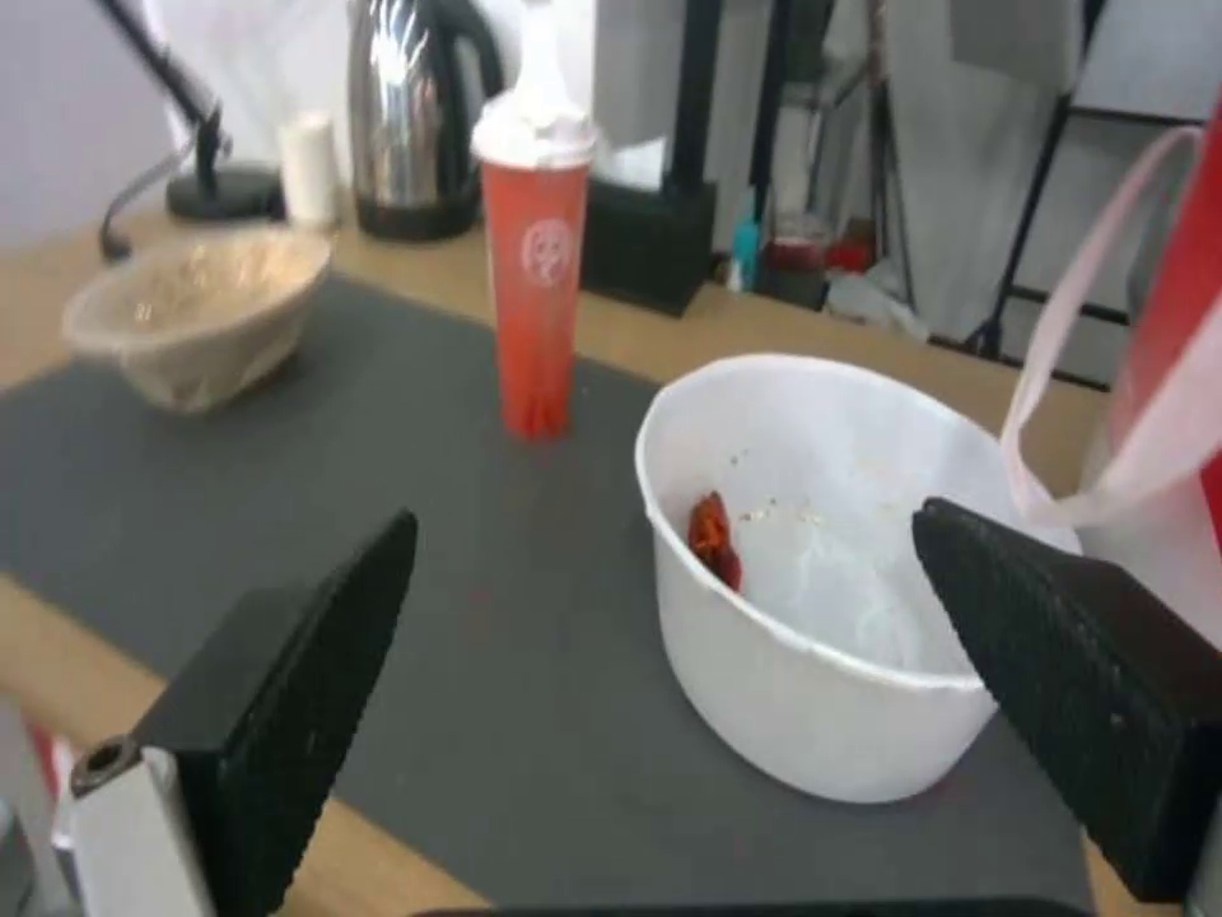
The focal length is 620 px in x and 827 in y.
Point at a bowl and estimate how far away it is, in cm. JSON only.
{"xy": [829, 670], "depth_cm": 26.3}
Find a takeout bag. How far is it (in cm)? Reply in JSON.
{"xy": [1160, 549], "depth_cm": 28.1}
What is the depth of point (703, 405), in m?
0.424
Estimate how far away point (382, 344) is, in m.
0.609
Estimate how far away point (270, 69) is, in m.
0.961
